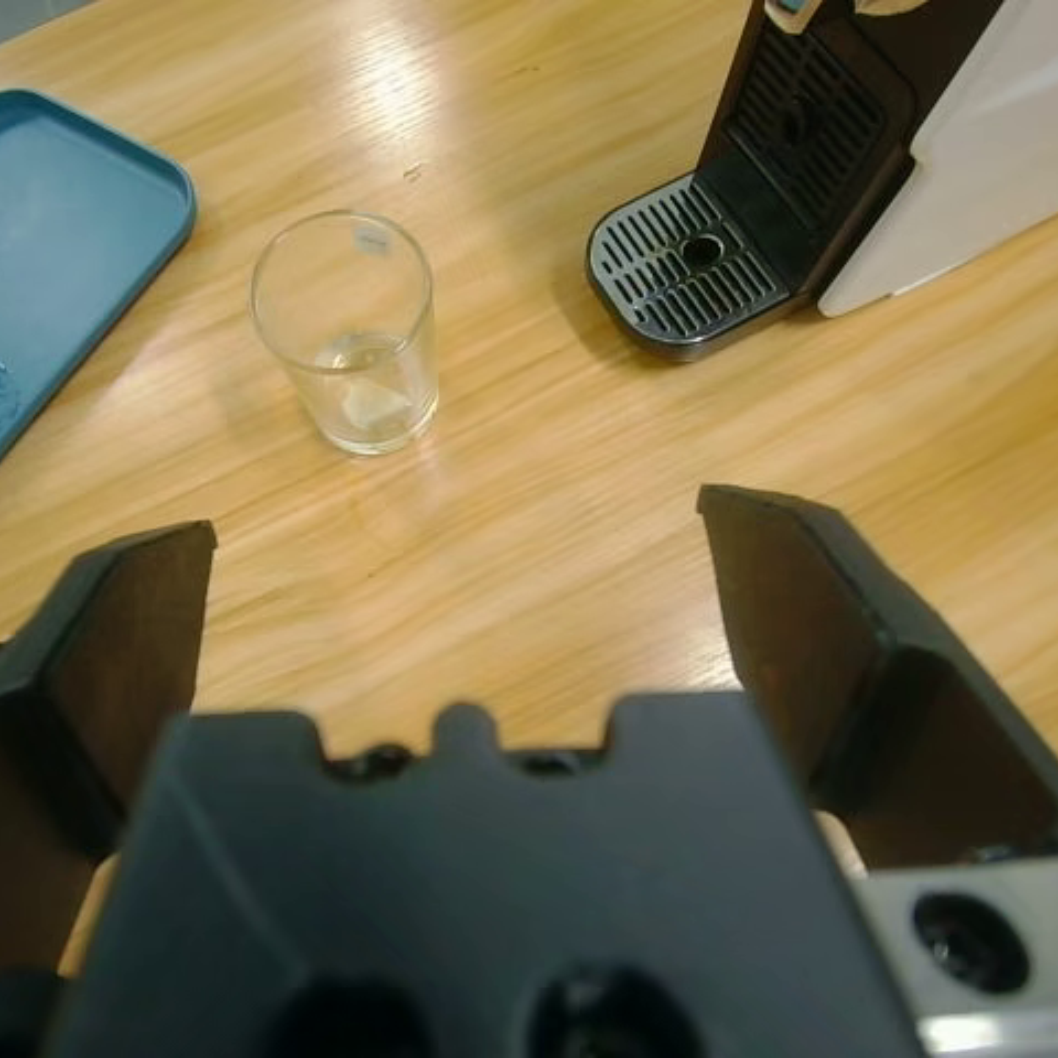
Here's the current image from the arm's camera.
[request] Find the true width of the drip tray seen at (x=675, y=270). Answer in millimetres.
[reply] 74 millimetres
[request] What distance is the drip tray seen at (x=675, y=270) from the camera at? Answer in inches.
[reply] 12.4 inches
